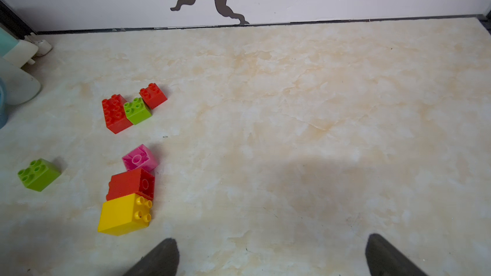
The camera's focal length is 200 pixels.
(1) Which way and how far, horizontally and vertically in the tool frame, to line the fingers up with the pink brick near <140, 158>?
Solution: 18.6 cm left and 6.0 cm down
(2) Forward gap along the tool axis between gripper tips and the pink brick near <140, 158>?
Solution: 16.9 cm
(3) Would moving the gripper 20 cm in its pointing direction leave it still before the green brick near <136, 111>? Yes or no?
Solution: Yes
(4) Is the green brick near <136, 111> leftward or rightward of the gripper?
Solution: Left
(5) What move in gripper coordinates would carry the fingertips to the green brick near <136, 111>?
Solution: 22.8 cm left, 2.3 cm down and 24.6 cm forward
